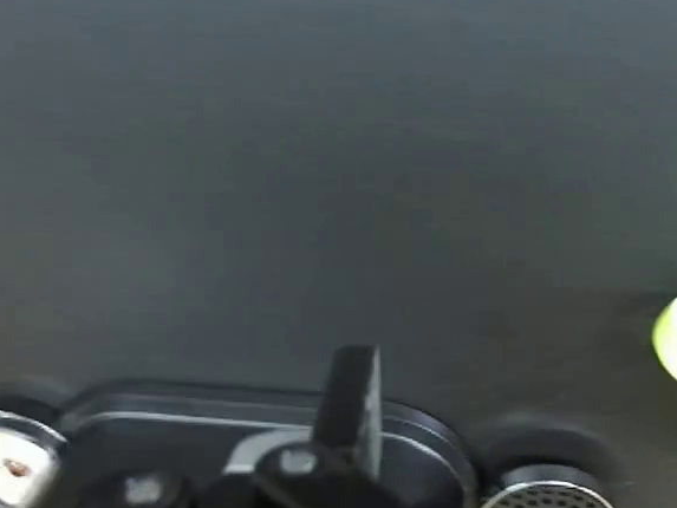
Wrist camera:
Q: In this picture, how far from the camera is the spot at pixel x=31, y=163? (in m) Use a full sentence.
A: The spot at pixel x=31, y=163 is at a depth of 0.492 metres.
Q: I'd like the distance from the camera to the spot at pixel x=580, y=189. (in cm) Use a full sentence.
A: The spot at pixel x=580, y=189 sits 43.5 centimetres from the camera.
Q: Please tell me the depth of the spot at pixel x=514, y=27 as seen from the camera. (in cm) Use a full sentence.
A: Seen from the camera, the spot at pixel x=514, y=27 lies at a depth of 40.4 centimetres.
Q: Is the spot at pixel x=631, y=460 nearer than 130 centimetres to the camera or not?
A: Yes
